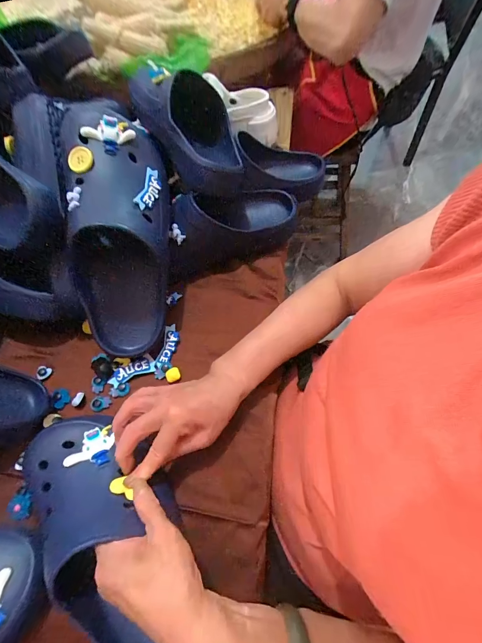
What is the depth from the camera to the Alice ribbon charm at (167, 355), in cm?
41.5
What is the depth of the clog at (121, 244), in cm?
39.1
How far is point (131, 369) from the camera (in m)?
0.40
